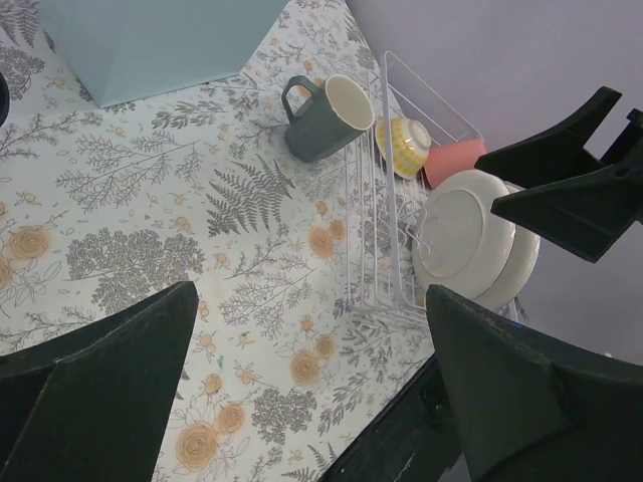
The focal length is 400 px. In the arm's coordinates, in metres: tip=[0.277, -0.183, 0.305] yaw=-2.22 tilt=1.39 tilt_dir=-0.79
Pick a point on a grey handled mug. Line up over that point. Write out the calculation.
Grey handled mug: at (338, 114)
Where the gripper would land: (121, 377)
Error right in the image ~ 0.156 m
Error up in the image ~ 0.308 m
Image right, in the arm's axes = (cos(yaw), sin(yaw)) = (cos(-2.22), sin(-2.22)) = (-0.605, -0.797)
Image up, in the arm's axes = (-sin(yaw), cos(yaw)) = (0.797, -0.605)
Move = error right * image right + error up * image up = 0.156 * (-0.605, -0.797) + 0.308 * (0.797, -0.605) = (0.151, -0.311) m
New position = tip + move = (0.277, -0.183) + (0.151, -0.311) = (0.428, -0.494) m
Distance to move = sqrt(0.151**2 + (-0.311)**2) = 0.346 m
Lined up before moving (within 0.02 m)? 0.346 >= 0.02, so no
